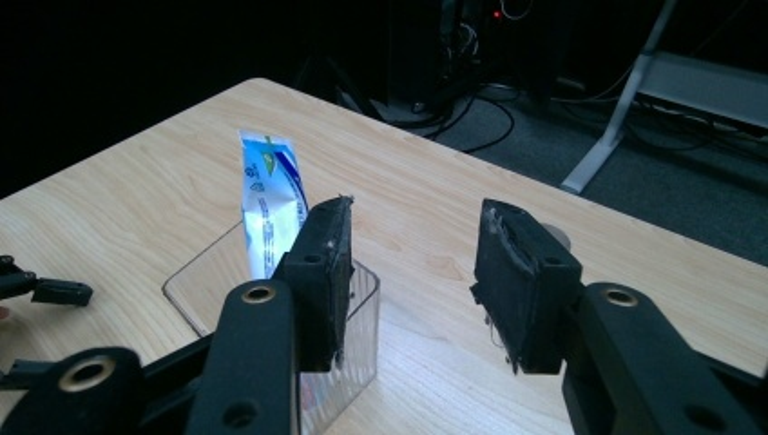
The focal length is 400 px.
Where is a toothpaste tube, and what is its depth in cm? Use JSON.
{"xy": [272, 189], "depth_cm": 23.9}
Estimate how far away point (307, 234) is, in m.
0.086
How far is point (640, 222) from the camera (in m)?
0.407
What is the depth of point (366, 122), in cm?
56.0
